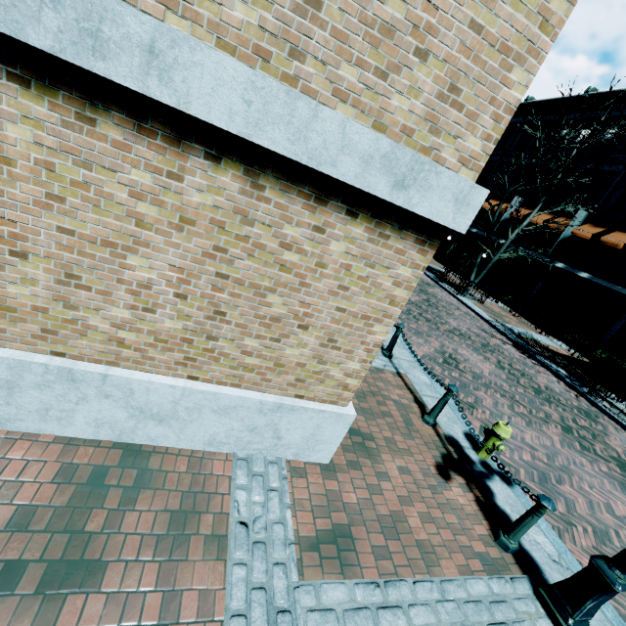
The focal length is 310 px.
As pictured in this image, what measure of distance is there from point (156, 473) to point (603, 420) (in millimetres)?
12511

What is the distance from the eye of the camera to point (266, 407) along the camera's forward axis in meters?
3.38

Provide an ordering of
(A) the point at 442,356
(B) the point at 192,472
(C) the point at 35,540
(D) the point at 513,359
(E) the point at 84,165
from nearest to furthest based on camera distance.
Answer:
(E) the point at 84,165, (C) the point at 35,540, (B) the point at 192,472, (A) the point at 442,356, (D) the point at 513,359

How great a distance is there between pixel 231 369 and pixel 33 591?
2008 mm

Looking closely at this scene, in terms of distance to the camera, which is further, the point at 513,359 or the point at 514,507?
the point at 513,359

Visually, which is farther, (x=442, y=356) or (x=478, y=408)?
(x=442, y=356)

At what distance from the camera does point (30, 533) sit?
2.39 metres

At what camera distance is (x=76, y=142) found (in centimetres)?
209

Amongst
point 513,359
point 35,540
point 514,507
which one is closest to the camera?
point 35,540

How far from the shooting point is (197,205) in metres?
2.40

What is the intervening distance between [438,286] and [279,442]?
57.1 feet

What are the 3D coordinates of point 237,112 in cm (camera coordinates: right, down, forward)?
(-50, -133, 208)

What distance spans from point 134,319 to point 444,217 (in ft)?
9.30

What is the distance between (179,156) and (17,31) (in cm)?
95

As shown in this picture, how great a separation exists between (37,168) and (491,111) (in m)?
3.33

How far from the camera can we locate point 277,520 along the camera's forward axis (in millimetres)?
3137

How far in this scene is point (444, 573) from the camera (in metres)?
3.36

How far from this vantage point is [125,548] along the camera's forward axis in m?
2.52

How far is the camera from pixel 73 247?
2391 mm

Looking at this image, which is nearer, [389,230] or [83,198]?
[83,198]

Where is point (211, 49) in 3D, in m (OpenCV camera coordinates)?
(-0.61, -1.60, 1.90)

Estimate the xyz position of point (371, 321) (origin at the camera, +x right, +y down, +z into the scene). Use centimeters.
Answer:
(60, 9, 320)

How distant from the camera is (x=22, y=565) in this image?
223cm
